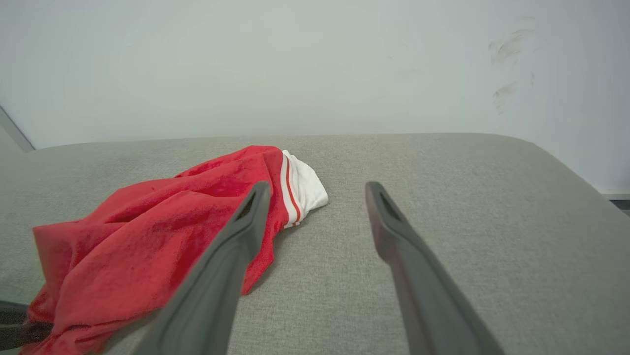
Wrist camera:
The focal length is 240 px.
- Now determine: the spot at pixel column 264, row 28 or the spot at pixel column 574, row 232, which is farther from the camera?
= spot at pixel column 264, row 28
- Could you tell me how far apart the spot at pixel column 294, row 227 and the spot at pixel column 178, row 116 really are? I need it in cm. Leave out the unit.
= 55.4
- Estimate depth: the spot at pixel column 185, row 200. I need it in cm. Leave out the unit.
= 20.9
